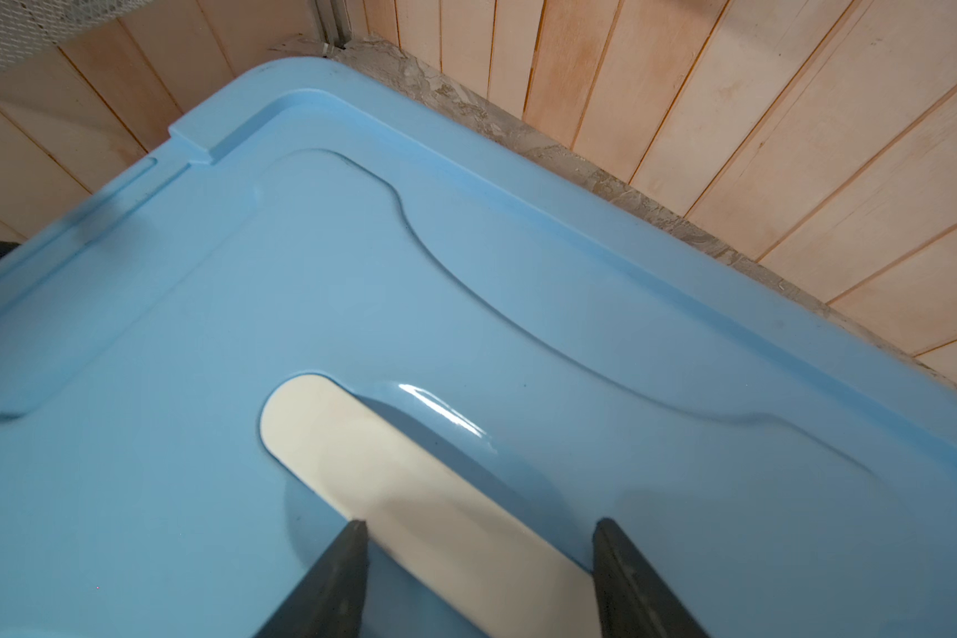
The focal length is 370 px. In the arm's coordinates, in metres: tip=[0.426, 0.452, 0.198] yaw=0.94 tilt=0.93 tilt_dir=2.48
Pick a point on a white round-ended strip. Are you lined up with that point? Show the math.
White round-ended strip: pixel (478, 557)
Spot straight below the gripper: (476, 540)
Error right in the picture ≈ 0.001 m
Error up in the picture ≈ -0.004 m
Picture right, in the arm's axes = (cos(yaw), sin(yaw)) = (cos(0.94), sin(0.94)) = (0.590, 0.808)
Picture up, in the arm's axes = (-sin(yaw), cos(yaw)) = (-0.808, 0.590)
Move = error right · picture right + error up · picture up = 0.001 · (0.590, 0.808) + (-0.004) · (-0.808, 0.590) = (0.004, -0.002) m
Goal = tip + move = (0.426, 0.452) + (0.004, -0.002) = (0.430, 0.450) m
Length of the move = √(0.004² + (-0.002)²) = 0.004 m
Lined up (within 0.02 m)? 0.004 < 0.02, so yes
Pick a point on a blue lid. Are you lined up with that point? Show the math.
Blue lid: pixel (326, 235)
Spot straight below the gripper: (476, 540)
Error right in the picture ≈ -0.052 m
Error up in the picture ≈ 0.090 m
Picture right, in the arm's axes = (cos(yaw), sin(yaw)) = (cos(0.94), sin(0.94)) = (0.590, 0.808)
Picture up, in the arm's axes = (-sin(yaw), cos(yaw)) = (-0.808, 0.590)
Move = error right · picture right + error up · picture up = -0.052 · (0.590, 0.808) + 0.090 · (-0.808, 0.590) = (-0.103, 0.011) m
Goal = tip + move = (0.426, 0.452) + (-0.103, 0.011) = (0.323, 0.463) m
Length of the move = √((-0.103)² + 0.011²) = 0.104 m
Lined up (within 0.02 m)? 0.104 ≥ 0.02, so no
